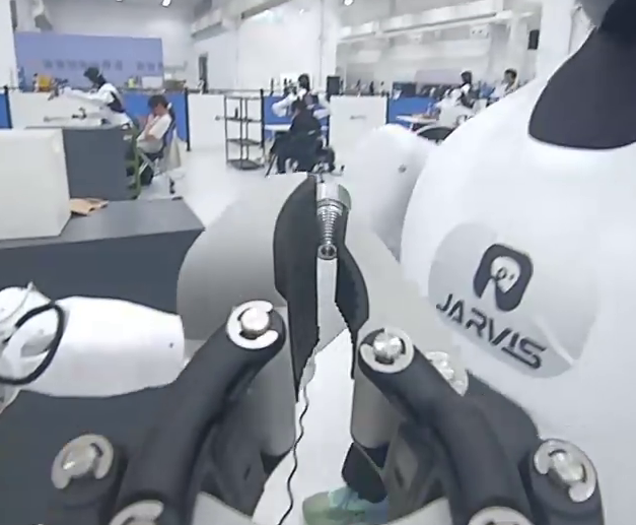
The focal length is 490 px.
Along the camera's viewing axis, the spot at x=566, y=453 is 7.9cm out.
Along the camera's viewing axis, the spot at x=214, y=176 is 593.0cm out.
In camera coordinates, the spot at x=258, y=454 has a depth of 9.4cm.
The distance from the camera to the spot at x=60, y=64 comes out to 648.3cm.
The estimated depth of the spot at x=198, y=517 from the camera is 6.7cm.
